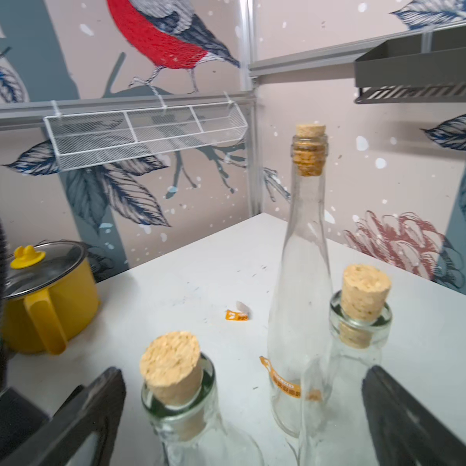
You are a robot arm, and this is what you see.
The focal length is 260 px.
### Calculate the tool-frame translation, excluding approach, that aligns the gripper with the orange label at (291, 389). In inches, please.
2 in to the right, then 7 in down

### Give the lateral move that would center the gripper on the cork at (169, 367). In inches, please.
1 in to the left

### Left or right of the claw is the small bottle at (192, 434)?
left

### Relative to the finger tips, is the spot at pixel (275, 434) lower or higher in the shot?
lower

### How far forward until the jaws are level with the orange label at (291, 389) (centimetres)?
approx. 12 cm

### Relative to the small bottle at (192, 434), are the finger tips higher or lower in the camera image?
higher

